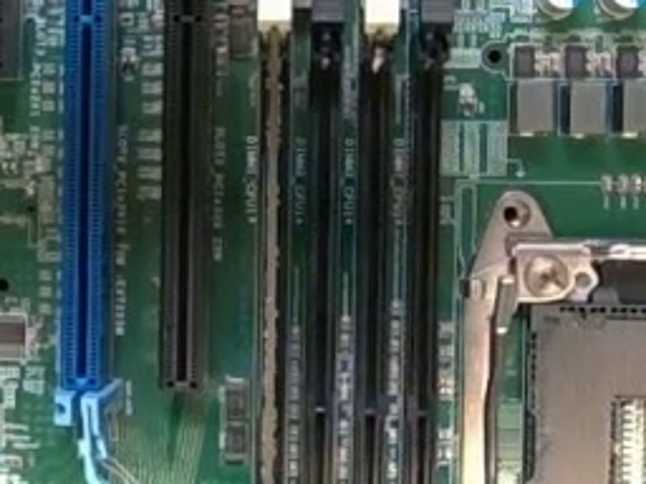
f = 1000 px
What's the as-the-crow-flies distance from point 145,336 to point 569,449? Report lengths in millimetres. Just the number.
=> 91
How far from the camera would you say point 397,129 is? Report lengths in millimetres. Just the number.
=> 208
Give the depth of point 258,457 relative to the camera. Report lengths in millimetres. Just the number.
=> 209
